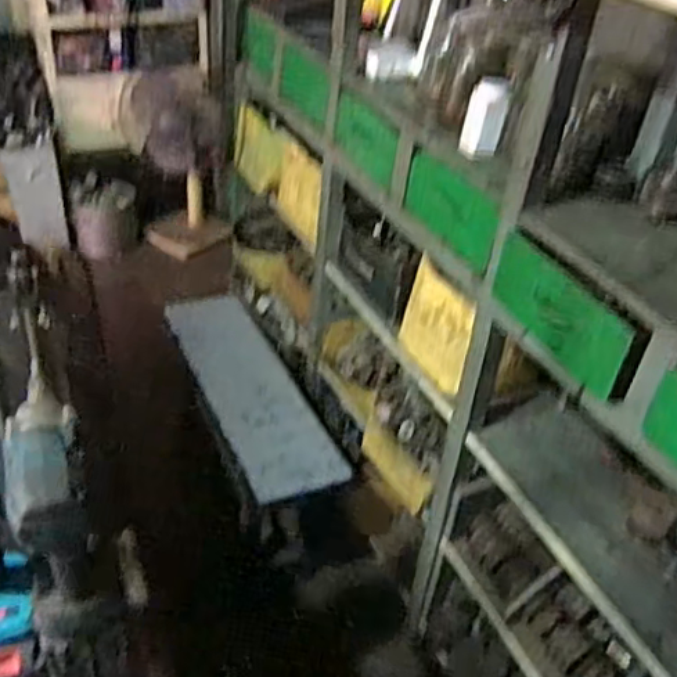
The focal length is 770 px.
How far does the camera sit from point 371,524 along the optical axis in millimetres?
1971

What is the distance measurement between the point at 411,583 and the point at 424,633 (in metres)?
0.12

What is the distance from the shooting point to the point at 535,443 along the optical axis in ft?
4.60

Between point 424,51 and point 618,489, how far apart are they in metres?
0.92

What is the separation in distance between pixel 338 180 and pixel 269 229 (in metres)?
0.58

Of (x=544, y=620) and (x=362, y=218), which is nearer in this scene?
(x=544, y=620)

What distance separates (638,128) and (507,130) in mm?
203

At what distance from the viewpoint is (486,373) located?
53.03 inches

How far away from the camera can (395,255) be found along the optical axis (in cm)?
173.8

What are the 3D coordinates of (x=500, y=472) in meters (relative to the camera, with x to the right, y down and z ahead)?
(0.275, 0.233, 1.327)

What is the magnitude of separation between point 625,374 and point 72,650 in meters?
0.73

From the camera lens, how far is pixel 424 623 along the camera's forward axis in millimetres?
1744

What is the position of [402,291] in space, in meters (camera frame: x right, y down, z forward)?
(0.131, -0.095, 1.634)

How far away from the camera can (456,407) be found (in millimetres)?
1405

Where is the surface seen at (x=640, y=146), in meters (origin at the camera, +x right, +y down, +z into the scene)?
(0.457, -0.290, 1.213)

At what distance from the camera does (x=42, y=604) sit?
2.166 feet

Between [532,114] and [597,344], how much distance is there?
323mm

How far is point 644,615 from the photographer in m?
1.12

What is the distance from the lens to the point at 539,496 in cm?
129.9
